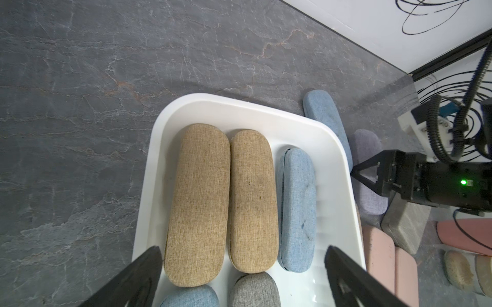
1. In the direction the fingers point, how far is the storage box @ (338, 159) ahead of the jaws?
15 cm
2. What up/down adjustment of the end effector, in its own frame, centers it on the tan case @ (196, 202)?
down: 3 cm
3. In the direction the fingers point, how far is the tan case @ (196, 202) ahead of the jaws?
7 cm
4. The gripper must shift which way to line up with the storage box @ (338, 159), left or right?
right
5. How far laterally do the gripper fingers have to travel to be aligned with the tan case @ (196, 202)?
left: 5 cm
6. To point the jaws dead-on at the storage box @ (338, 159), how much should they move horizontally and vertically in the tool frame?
right: 13 cm; down: 3 cm
